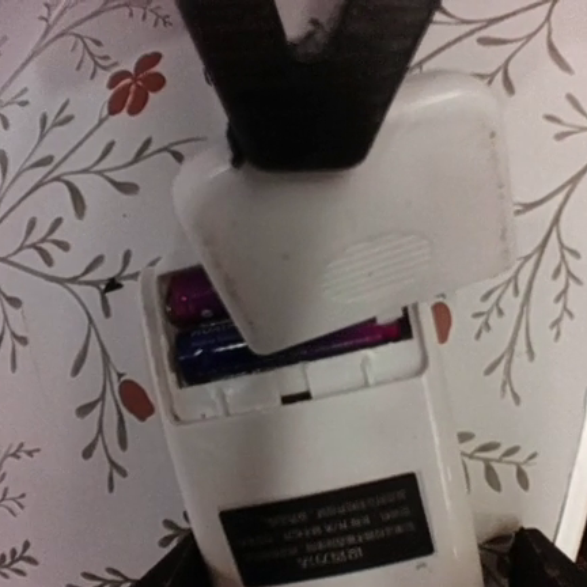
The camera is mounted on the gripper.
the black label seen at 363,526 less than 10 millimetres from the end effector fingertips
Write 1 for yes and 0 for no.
0
